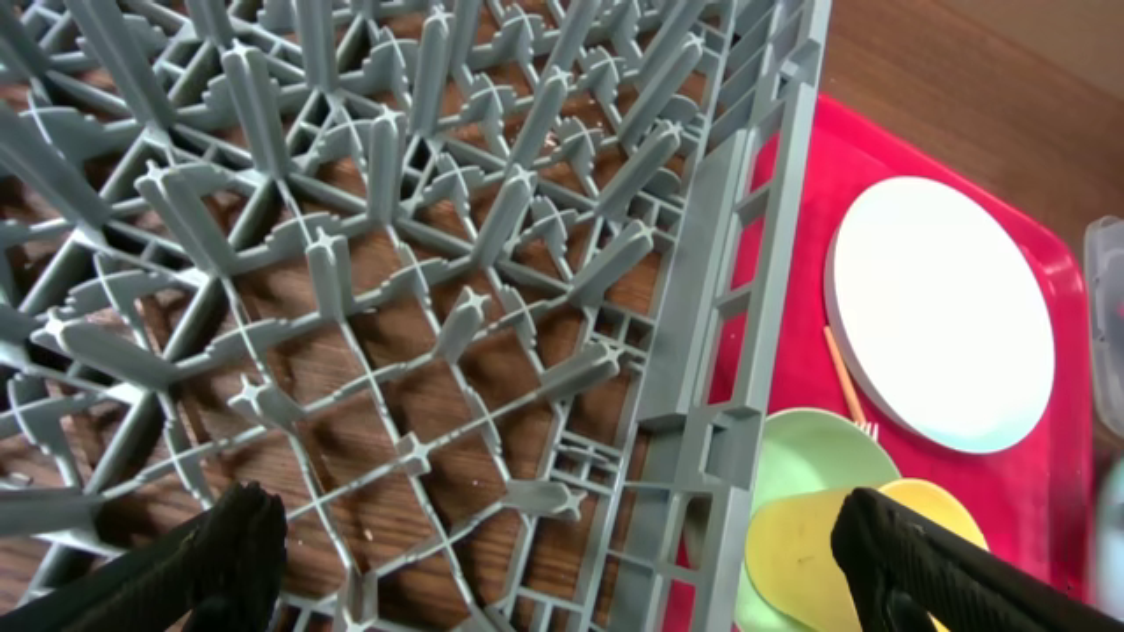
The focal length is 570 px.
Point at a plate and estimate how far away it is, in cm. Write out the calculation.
Pixel: (940, 316)
Edge pixels: (874, 185), (1006, 448)
Span in pixels = sqrt((1006 - 874)**2 + (448 - 185)**2) = 294 px
True span ~ 18.3 cm
Distance = focal length * true span / span in pixels = 570 * 18.3 / 294 = 35.5 cm
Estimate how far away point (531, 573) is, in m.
0.264
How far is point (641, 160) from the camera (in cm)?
25.8
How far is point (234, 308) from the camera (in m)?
0.240
